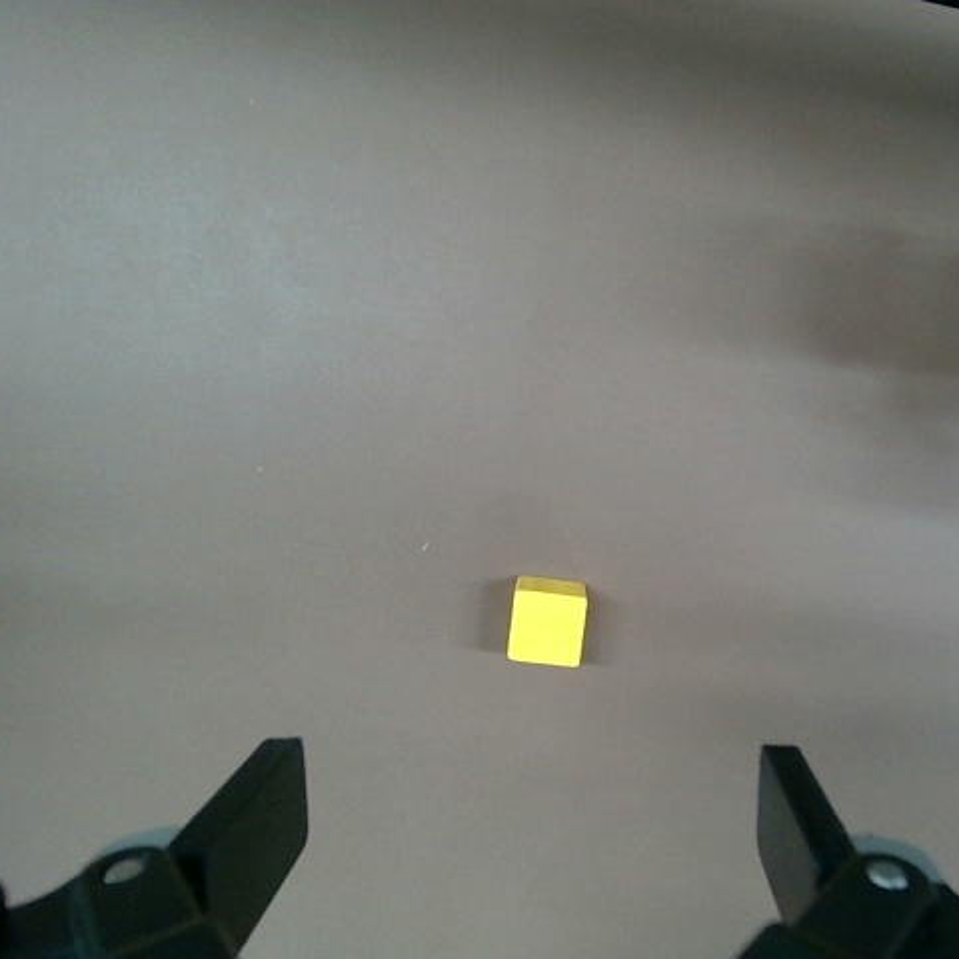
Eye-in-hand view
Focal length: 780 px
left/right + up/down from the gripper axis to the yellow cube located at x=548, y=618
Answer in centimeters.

Left 1.4 centimeters, then down 7.4 centimeters

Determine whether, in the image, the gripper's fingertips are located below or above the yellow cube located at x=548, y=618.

Below

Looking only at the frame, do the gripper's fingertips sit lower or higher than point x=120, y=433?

Lower

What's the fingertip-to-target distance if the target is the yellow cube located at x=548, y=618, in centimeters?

About 36.4 centimeters

